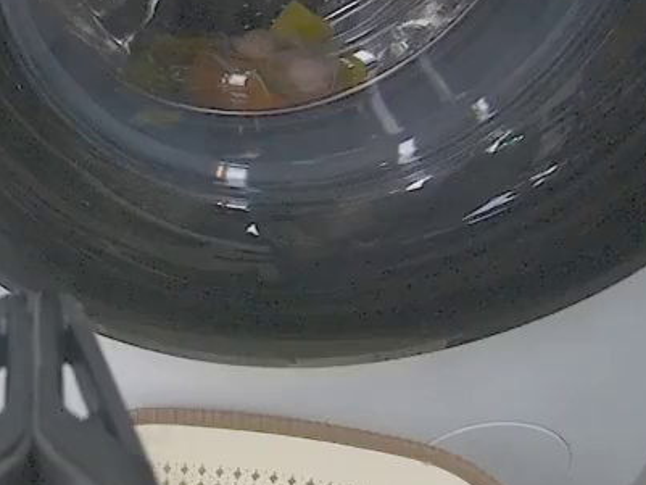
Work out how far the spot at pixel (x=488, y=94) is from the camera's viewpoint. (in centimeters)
It's about 47.1 centimeters away.
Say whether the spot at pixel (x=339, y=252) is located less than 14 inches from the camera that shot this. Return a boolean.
False
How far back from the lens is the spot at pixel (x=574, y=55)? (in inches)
About 17.3 inches.
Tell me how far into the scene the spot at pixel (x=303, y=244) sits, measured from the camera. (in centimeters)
45.8 centimeters, roughly.
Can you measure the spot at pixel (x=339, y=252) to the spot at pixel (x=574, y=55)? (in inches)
It's about 5.7 inches.
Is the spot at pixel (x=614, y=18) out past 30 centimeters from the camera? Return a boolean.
True
